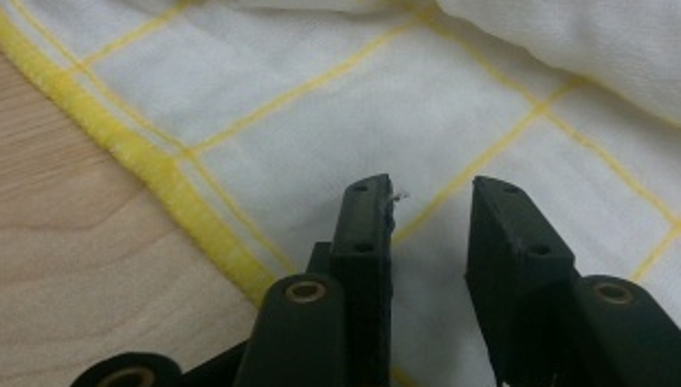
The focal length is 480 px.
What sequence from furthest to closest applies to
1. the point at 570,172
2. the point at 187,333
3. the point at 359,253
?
1. the point at 570,172
2. the point at 187,333
3. the point at 359,253

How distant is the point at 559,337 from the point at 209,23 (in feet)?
0.414

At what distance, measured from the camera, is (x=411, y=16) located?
14.9 cm

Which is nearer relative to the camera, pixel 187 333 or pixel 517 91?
pixel 187 333

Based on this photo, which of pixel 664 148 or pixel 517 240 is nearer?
pixel 517 240

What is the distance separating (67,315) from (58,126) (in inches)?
1.94

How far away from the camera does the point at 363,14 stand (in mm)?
148

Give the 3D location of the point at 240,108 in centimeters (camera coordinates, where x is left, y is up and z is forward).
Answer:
(2.6, 2.2, 13.1)

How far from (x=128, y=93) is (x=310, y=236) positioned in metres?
0.063

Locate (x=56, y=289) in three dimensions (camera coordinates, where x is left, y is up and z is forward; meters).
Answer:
(0.061, -0.021, 0.108)

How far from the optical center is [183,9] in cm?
14.7

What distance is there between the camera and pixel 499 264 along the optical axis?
0.076 m

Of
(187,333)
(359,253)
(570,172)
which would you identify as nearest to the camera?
(359,253)

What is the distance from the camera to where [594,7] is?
0.111m

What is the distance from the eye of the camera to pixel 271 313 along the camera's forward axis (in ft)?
0.210

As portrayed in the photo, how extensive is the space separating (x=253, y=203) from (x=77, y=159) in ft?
0.146

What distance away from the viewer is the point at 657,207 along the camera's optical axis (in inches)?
4.71

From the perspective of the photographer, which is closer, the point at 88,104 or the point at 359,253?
the point at 359,253

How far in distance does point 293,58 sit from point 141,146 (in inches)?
1.87

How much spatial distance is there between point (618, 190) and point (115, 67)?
0.140 metres

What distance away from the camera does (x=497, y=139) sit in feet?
0.421

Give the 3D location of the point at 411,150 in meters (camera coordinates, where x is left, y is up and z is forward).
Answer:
(-0.019, 0.011, 0.126)

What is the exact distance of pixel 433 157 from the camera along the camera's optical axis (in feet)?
0.411
